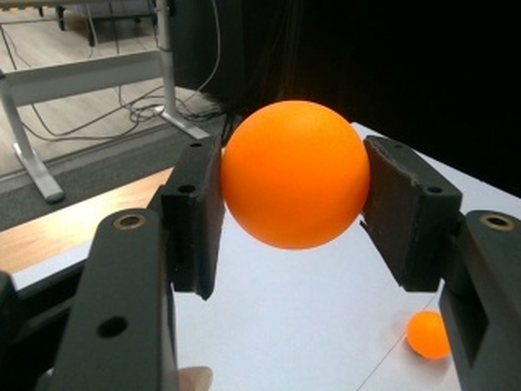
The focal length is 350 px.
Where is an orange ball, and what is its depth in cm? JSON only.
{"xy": [427, 336], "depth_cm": 30.0}
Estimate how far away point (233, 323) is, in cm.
33.0
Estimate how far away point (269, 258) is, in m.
0.398
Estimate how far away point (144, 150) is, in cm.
184.7
